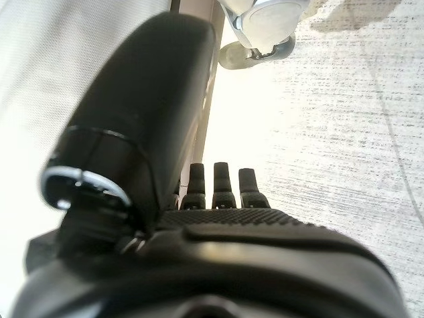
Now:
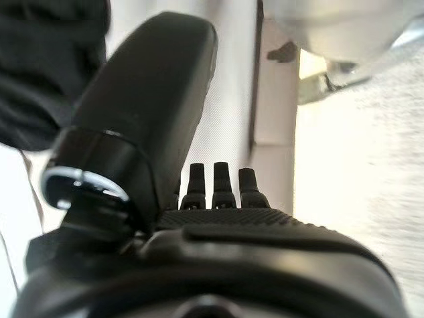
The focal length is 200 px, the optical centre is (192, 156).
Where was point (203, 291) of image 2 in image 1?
on the gripper
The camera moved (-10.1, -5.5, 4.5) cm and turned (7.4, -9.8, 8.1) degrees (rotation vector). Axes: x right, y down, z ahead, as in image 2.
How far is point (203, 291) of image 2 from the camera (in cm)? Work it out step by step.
In image 1: it moves with the camera, so can't triangulate
Depth ≈ 4.6 cm
